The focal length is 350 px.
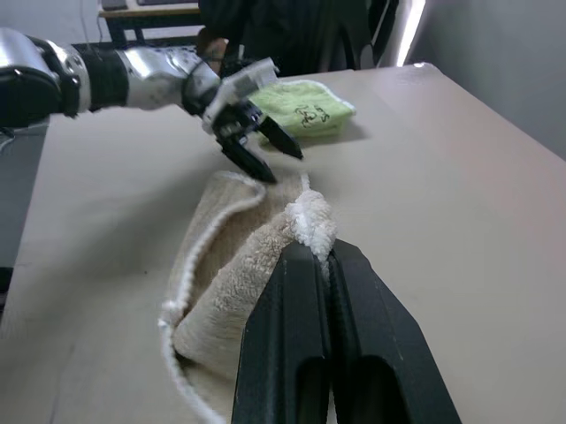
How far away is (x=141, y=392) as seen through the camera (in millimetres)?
289

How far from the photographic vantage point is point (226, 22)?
0.932 m

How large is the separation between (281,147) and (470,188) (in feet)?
0.907

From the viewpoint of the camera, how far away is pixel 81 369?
0.984ft

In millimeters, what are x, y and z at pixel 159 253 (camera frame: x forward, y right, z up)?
(383, -131, -46)

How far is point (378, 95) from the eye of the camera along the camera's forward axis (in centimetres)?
68.3

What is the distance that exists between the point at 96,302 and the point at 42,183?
8.76 inches

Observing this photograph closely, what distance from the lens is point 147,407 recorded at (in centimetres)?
28.1

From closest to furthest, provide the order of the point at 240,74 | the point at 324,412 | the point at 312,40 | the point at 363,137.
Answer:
the point at 324,412, the point at 240,74, the point at 363,137, the point at 312,40

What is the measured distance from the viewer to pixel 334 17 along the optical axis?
0.743 meters

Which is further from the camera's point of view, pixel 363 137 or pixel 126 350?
pixel 363 137

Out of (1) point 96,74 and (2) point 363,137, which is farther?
(2) point 363,137

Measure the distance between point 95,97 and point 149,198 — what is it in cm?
14.2

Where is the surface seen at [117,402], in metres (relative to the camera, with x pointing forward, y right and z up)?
(0.283, -0.132, -0.156)

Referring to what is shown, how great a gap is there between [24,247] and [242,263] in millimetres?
392

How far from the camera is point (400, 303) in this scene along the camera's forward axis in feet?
0.228

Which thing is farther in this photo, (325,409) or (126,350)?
(126,350)

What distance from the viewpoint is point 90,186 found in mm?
460

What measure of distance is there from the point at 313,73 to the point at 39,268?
68.1cm

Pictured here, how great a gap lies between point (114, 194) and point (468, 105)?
646 mm

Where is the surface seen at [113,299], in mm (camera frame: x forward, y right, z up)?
(347, -165, -87)

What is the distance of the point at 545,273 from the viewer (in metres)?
0.393

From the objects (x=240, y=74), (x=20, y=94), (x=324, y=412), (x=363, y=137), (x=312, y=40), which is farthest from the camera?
(x=312, y=40)
